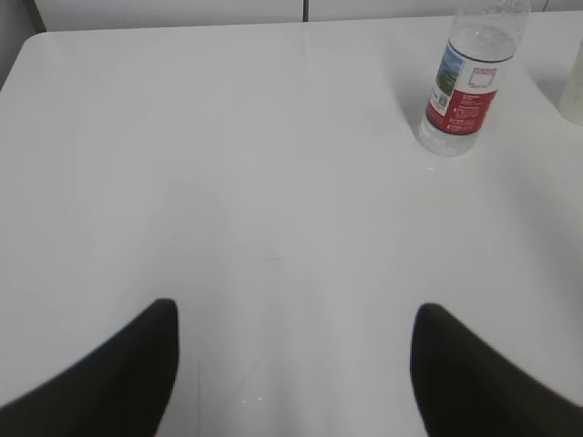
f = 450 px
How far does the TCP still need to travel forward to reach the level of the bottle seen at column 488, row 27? That'd be 30.9 cm.
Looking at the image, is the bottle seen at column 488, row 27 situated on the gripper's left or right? That's right.
